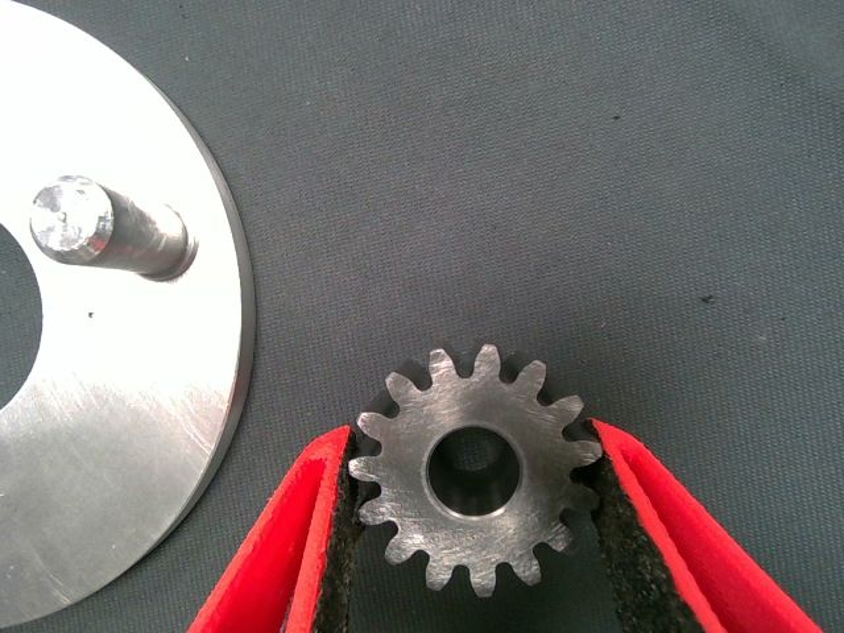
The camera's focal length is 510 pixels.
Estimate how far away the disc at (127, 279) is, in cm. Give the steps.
Actual size ≈ 10.6 cm
Endpoints: (127, 62), (127, 569)
Apparent size = 569 - 62 = 507 px
Depth = focal length × actual size / apparent size = 510 × 10.6 / 507 = 10.7 cm
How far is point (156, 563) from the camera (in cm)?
11.2
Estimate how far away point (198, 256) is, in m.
0.102
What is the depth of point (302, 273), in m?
0.109
